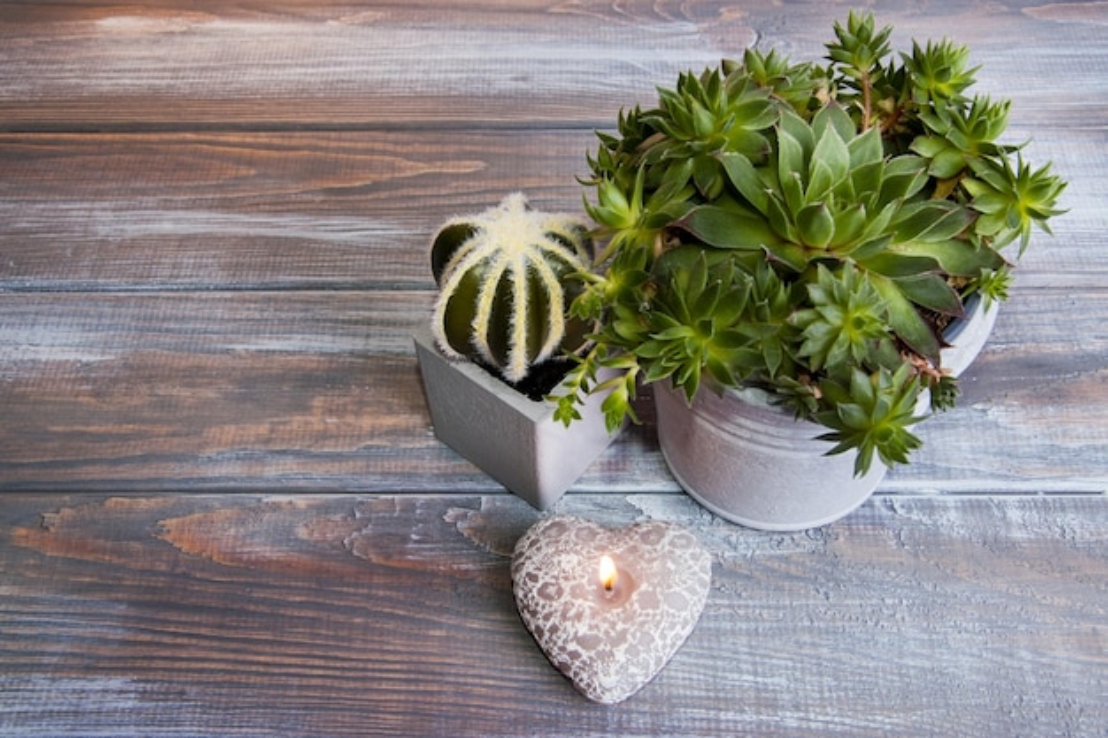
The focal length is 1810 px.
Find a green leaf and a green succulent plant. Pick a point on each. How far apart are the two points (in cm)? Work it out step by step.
Green leaf: at (728, 227), depth: about 64.5 cm
Green succulent plant: at (806, 232), depth: about 63.0 cm
Difference across the image: about 2.6 cm
Depth difference = 64.5 - 63.0 = 1.5 cm
Straight-line distance = sqrt(difference across the image^2 + depth difference^2) = sqrt(2.6^2 + 1.5^2) = 3.0 cm
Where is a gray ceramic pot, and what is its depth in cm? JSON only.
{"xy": [776, 450], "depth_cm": 68.7}
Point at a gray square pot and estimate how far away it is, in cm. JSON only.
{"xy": [508, 427], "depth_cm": 71.6}
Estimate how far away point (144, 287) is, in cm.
83.6
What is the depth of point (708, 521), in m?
0.76
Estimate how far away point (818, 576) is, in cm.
73.9
